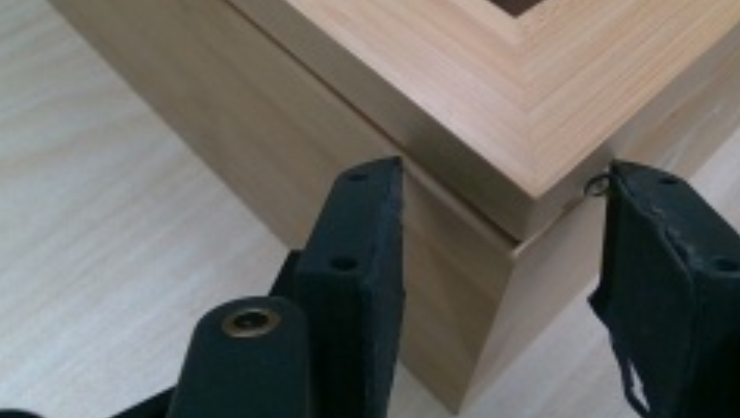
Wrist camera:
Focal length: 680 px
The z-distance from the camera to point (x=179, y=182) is 7.6 in.
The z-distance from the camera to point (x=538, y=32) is 4.0 in.
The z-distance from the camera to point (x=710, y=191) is 7.5 in.
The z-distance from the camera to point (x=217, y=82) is 5.7 in.
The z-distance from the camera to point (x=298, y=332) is 2.7 in.
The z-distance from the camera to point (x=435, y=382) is 6.0 in.
